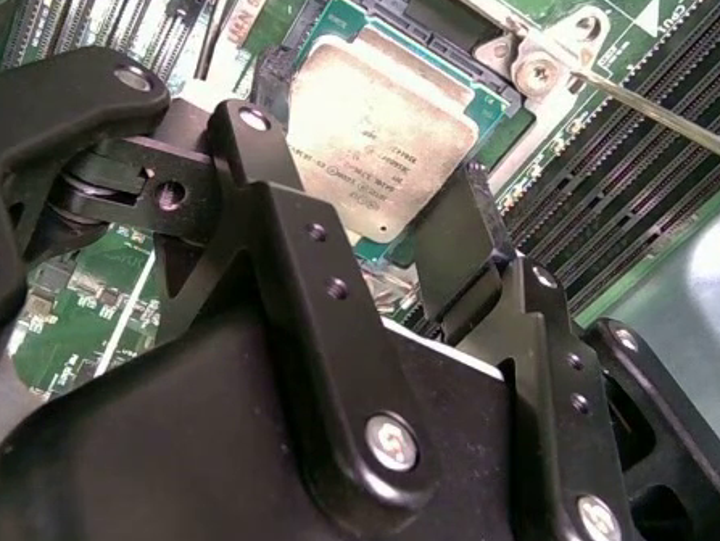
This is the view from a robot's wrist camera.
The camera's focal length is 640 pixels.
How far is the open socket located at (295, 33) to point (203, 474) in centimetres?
About 10.2 cm.
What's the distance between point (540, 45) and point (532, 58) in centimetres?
Roughly 0.3 cm.
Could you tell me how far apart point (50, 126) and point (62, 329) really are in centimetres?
Somewhere around 12.3 cm.
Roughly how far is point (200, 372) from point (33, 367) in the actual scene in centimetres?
15.8 cm or so.
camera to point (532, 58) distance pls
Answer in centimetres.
13.7 cm, roughly.
